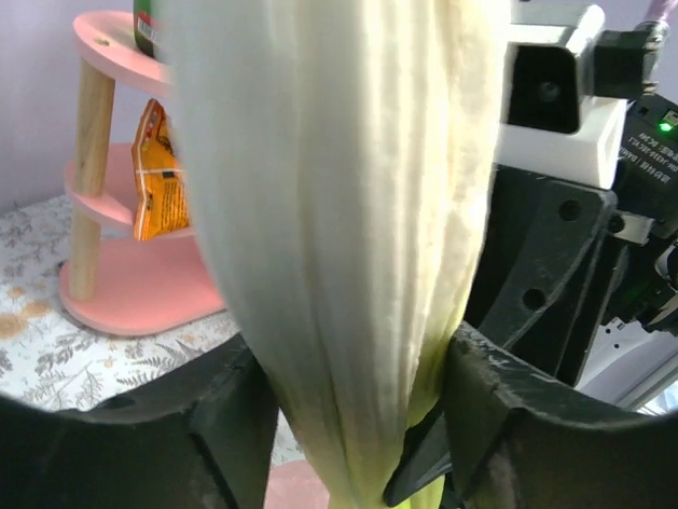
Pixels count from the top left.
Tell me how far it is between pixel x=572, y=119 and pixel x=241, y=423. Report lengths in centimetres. 14.8 centimetres
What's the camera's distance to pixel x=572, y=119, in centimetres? 16.1 centimetres
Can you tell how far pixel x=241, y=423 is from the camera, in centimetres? 9.9 centimetres
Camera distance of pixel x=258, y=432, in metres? 0.113 metres
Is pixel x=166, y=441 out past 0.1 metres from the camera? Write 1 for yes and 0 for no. 0
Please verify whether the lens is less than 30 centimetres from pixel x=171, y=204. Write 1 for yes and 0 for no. 0
